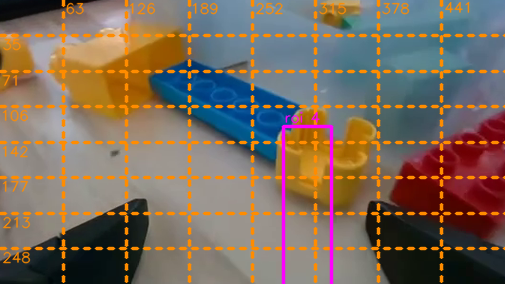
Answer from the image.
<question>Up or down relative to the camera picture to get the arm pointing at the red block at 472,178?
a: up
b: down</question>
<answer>a: up</answer>
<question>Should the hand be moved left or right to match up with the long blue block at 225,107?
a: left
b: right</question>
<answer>a: left</answer>
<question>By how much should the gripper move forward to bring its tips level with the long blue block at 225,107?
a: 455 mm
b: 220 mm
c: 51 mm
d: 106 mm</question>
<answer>c: 51 mm</answer>
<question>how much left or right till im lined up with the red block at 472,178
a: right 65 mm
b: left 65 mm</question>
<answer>a: right 65 mm</answer>
